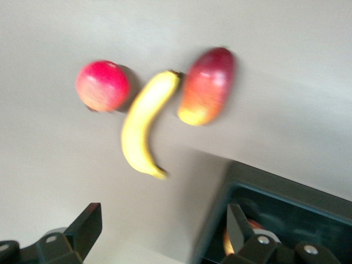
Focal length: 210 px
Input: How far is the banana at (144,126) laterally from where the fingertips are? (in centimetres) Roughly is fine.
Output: 5cm left.
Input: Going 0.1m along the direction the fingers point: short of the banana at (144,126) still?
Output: Yes.
